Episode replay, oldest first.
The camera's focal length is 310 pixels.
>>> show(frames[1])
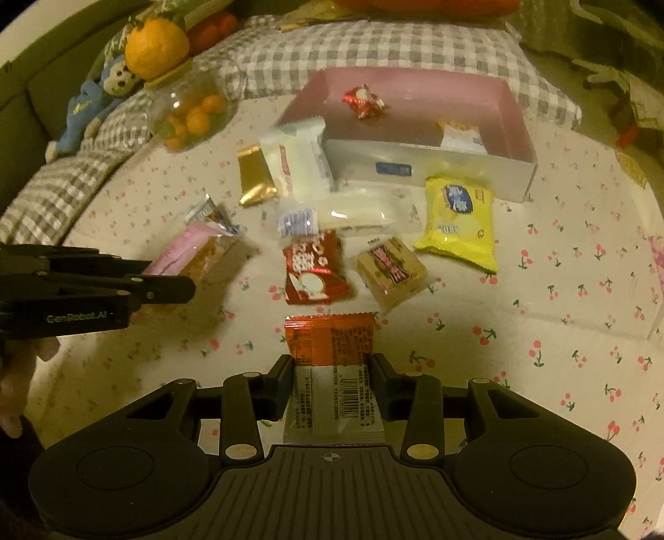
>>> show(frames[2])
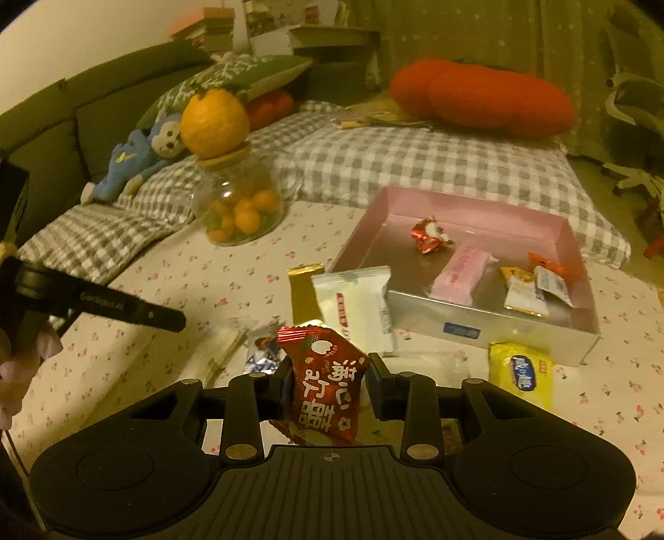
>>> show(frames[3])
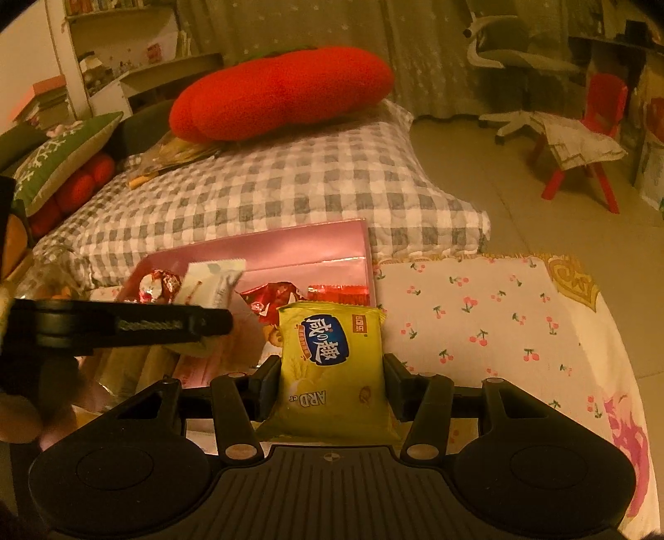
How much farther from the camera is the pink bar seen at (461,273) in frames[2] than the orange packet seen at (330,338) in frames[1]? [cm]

14.0 cm

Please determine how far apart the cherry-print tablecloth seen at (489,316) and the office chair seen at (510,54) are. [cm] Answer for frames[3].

about 149.4 cm

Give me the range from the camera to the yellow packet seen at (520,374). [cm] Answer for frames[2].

about 20.4 cm

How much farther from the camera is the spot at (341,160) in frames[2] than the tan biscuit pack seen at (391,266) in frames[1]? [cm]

25.0 cm

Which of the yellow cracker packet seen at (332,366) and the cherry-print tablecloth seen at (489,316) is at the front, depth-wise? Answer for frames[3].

the yellow cracker packet

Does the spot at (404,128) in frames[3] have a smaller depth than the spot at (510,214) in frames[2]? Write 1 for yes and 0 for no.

0

